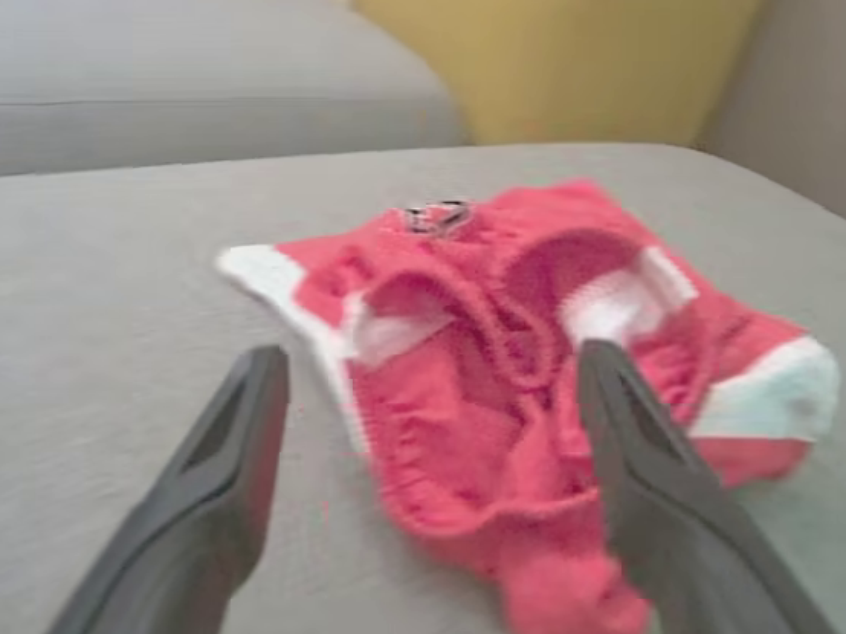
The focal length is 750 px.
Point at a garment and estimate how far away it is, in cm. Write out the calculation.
Position in the image: (449, 301)
Endpoints: (383, 503), (633, 218)
Size in pixels = sqrt((633 - 383)**2 + (503 - 218)**2) = 379 px
Actual size ~ 11.6 cm
Depth = focal length * actual size / size in pixels = 750 * 11.6 / 379 = 23.0 cm
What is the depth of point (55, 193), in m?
0.361
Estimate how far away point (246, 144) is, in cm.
64.0
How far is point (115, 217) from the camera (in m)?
0.352
